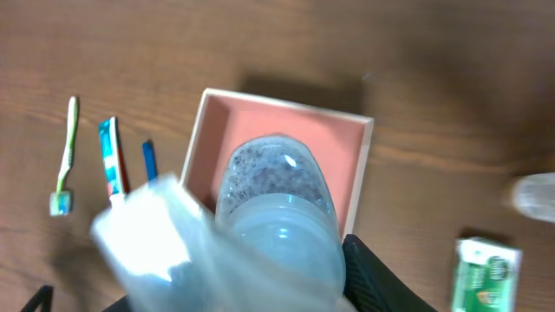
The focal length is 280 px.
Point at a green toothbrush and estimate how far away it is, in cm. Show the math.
Location: (61, 198)
Edges: (59, 215), (71, 97)
Size in the image = √((71 − 59)² + (215 − 97)²) = 119 px
True size ≈ 19.2 cm
Depth = focal length × true size / size in the image = 280 × 19.2 / 119 = 45.2 cm
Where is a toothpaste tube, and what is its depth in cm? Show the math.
Location: (108, 126)
Edges: (106, 120), (117, 204)
Size in the image = √((117 − 106)² + (204 − 120)²) = 85 px
True size ≈ 13.5 cm
Depth = focal length × true size / size in the image = 280 × 13.5 / 85 = 44.5 cm
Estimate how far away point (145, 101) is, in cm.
44.0
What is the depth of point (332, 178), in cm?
38.2
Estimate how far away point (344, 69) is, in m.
0.394
